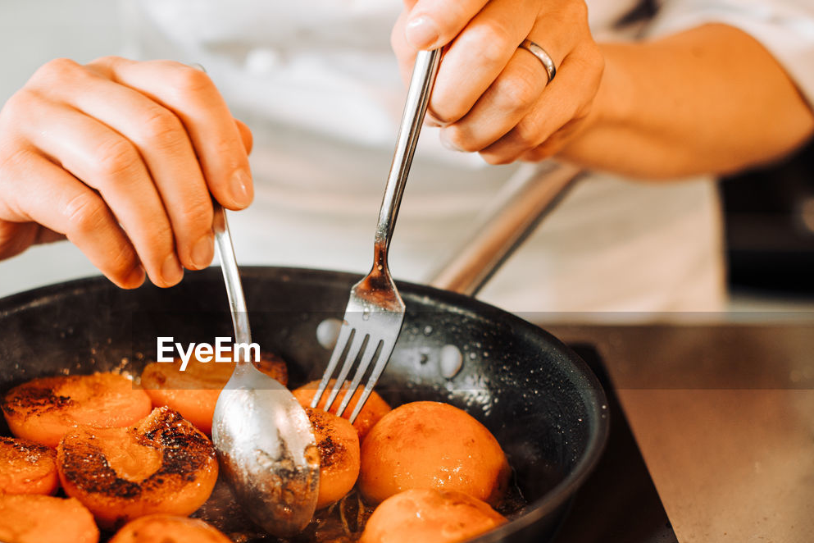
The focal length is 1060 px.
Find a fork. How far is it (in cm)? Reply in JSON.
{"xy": [378, 285], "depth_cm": 43.9}
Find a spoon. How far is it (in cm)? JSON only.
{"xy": [260, 426], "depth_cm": 40.9}
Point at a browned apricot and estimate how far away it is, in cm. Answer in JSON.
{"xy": [28, 523], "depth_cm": 35.4}
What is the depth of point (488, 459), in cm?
41.7
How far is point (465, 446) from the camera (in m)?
0.41
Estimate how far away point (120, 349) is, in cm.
49.3
